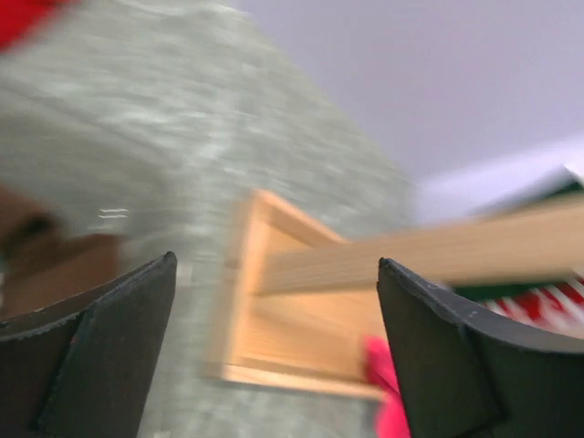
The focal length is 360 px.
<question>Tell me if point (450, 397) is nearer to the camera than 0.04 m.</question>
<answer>No.</answer>
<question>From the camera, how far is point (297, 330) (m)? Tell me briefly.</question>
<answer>Its depth is about 0.529 m.</answer>
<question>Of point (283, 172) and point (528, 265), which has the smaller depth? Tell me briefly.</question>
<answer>Point (528, 265), by the look of it.</answer>
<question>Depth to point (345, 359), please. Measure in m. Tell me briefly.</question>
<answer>I'd estimate 0.603 m.</answer>
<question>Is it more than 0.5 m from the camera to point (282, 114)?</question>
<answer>Yes.</answer>
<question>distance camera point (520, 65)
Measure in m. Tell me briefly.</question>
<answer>Roughly 0.642 m.</answer>
